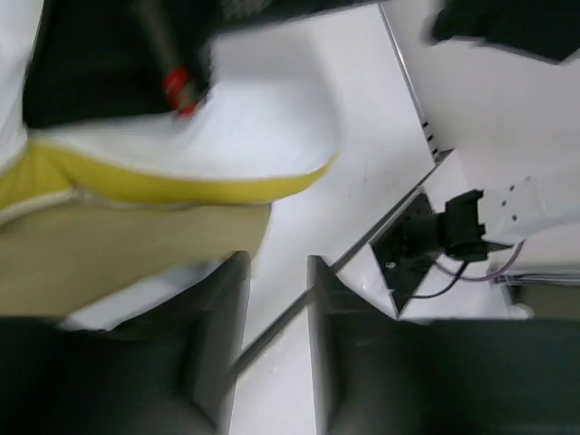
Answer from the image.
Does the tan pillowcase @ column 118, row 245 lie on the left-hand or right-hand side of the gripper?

Left.

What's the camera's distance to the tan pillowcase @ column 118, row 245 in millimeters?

229 mm.

